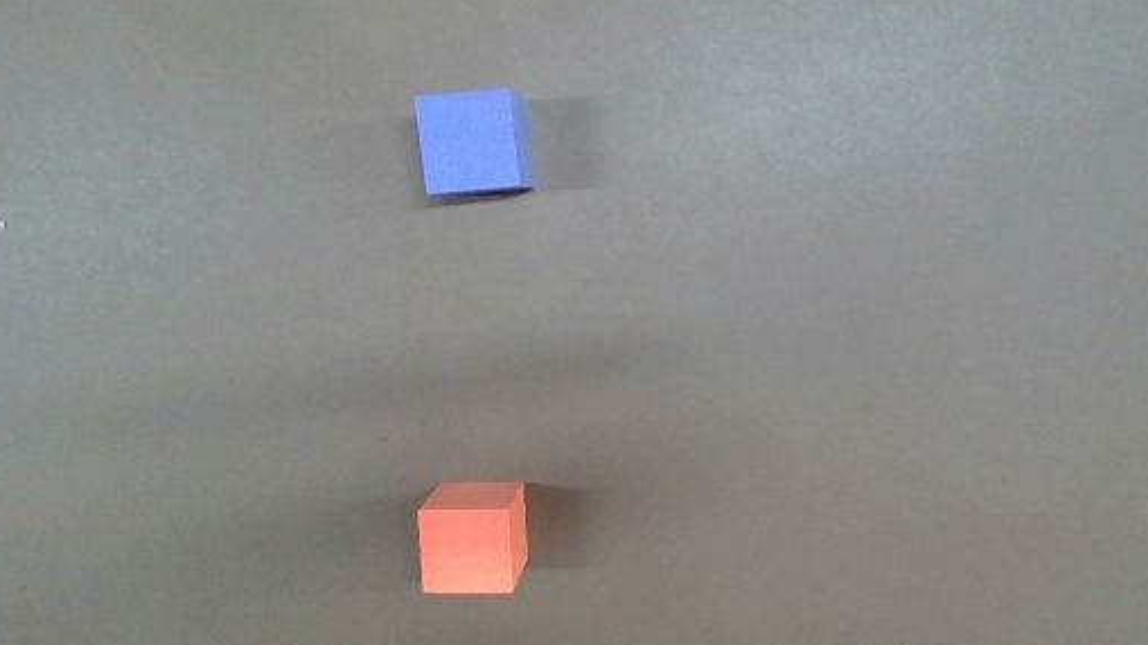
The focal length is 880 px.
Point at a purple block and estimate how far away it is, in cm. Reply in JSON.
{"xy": [472, 145], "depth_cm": 53.4}
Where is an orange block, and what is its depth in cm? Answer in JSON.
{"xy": [472, 540], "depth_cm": 58.3}
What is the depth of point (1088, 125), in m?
0.579
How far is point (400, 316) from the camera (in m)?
0.616
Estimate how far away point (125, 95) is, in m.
0.591
